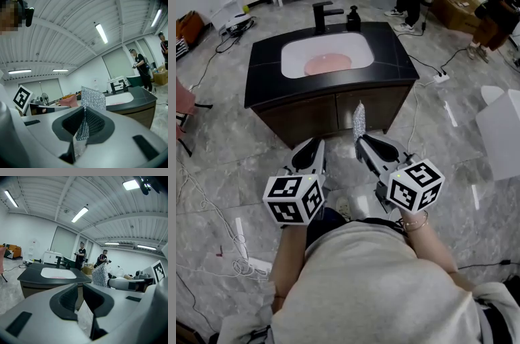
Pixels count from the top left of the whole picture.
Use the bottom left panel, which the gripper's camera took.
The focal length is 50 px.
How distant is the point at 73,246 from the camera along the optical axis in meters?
3.585

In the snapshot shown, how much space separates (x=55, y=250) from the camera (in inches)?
114.26

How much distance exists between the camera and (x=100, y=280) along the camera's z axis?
0.497 ft

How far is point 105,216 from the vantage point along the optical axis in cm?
155.6

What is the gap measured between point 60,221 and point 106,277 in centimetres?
359.2

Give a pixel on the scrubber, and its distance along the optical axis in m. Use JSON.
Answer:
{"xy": [100, 275], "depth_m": 0.152}

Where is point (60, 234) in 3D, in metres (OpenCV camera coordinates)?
(-1.520, -1.684, 2.885)

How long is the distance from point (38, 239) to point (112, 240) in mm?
4746

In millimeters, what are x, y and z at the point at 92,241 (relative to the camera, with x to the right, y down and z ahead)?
(812, -1707, 4396)

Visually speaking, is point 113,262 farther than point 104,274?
Yes

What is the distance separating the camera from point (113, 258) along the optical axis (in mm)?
4272

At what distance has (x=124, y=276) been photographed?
2752 mm

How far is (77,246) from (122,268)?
4044 millimetres

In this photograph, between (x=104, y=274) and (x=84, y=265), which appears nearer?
(x=104, y=274)

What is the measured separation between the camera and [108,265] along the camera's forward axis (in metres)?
4.497

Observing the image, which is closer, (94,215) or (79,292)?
(79,292)

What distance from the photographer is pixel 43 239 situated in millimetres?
2261

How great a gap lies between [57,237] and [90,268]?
2.910m
